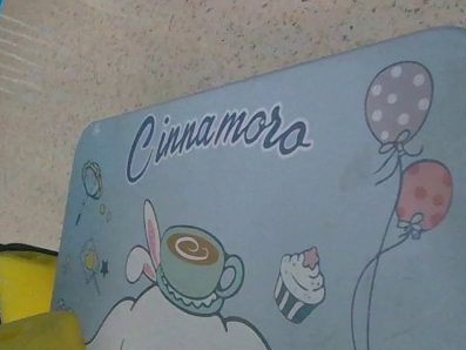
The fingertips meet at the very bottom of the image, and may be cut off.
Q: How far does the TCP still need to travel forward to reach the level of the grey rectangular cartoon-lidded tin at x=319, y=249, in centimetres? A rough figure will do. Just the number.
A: 1
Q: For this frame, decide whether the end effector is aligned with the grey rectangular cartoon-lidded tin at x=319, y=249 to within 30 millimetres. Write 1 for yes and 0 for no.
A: 1
